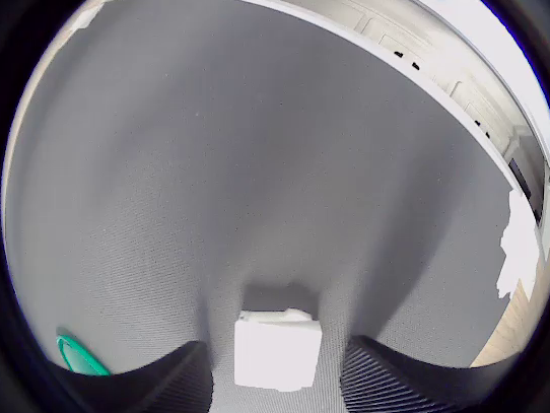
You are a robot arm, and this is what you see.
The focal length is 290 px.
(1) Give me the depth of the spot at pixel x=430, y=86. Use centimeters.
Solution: 8.4 centimeters
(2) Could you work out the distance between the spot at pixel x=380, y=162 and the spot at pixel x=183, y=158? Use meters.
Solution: 0.061 meters
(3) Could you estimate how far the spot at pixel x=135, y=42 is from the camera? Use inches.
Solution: 3.5 inches
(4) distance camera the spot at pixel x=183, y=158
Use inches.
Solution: 3.3 inches
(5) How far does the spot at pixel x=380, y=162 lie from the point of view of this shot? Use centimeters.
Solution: 8.3 centimeters
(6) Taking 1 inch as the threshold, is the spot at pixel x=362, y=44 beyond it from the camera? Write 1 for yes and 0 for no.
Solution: 1
